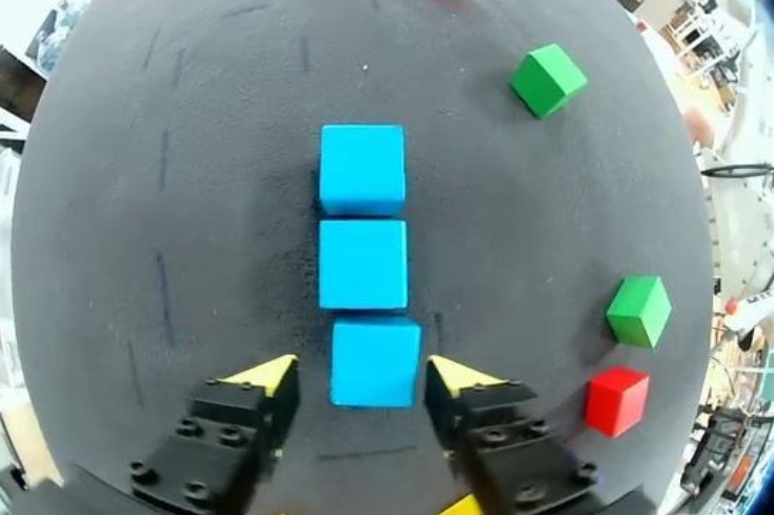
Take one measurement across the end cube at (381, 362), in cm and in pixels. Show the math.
Actual span ≈ 3.0 cm
Edges: (331, 362), (421, 362)
Apparent span = 421 − 331 = 90 px
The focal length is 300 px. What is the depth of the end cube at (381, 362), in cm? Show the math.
Depth = focal length × actual span / apparent span = 300 × 3.0 / 90 = 10.0 cm
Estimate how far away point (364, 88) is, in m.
0.138
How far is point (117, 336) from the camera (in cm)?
12.1
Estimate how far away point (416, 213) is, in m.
0.132
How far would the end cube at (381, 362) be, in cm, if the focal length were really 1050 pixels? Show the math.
Depth = focal length × actual span / apparent span = 1050 × 3.0 / 90 = 35.0 cm
